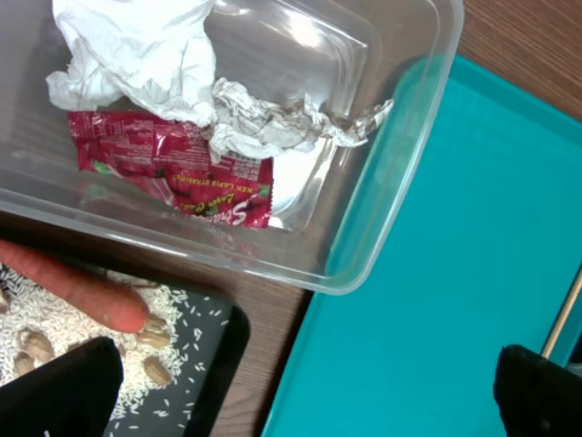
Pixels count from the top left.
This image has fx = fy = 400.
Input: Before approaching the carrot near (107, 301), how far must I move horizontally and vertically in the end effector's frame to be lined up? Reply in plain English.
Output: Shift 138 mm to the left and 96 mm down.
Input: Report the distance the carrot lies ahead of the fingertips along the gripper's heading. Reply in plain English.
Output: 145 mm.
